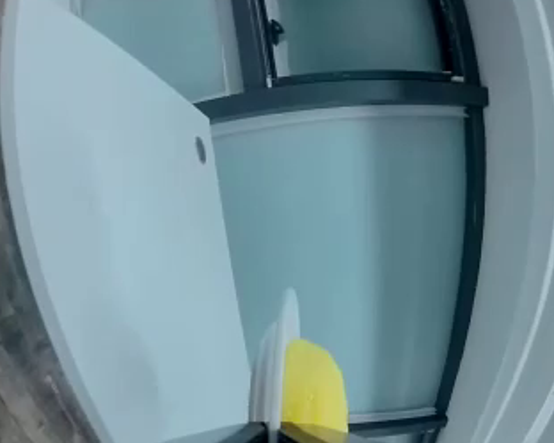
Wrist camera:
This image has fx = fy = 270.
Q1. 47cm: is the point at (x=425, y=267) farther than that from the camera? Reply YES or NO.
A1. YES

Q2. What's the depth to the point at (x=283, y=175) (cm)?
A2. Approximately 103.1cm.

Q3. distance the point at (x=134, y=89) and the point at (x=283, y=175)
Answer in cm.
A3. It comes to 71.3cm.

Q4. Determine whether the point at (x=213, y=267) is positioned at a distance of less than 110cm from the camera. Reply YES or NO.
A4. YES

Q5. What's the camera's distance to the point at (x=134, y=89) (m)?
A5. Around 0.353m.

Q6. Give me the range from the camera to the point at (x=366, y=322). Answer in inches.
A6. The depth is 42.4in.

